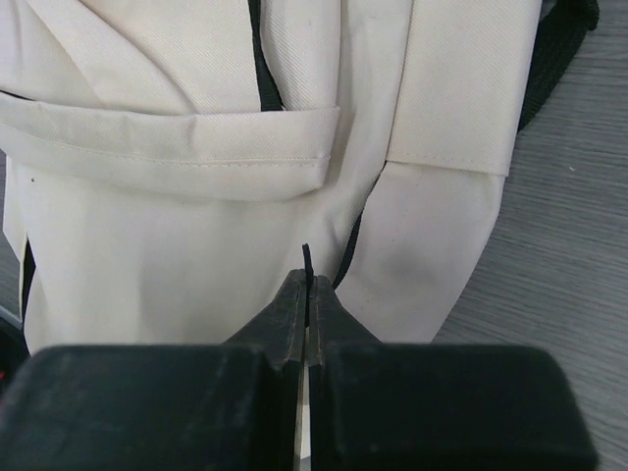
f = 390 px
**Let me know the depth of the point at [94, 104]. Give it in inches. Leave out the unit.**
7.4

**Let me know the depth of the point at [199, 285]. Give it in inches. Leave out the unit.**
7.8

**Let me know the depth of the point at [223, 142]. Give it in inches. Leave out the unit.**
6.5

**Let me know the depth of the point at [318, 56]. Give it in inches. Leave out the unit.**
6.3

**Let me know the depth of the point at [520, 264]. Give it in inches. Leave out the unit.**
7.0

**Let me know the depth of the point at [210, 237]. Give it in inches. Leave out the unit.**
7.6

